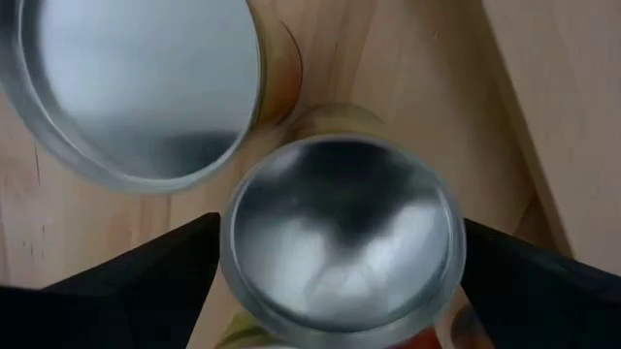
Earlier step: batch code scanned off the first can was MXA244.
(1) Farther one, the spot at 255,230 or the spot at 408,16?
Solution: The spot at 408,16 is the farther one.
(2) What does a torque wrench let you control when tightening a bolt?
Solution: How much torque is applied
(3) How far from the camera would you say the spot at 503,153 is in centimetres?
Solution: 17 cm from the camera.
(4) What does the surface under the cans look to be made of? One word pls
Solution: Wood
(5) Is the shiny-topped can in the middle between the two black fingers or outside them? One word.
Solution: Between
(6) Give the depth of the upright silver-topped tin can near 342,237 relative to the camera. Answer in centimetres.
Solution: Somewhere near 9 cm.
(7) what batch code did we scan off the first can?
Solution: The batch code scanned off the first can was MXA244.
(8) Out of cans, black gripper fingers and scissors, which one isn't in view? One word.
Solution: Scissors
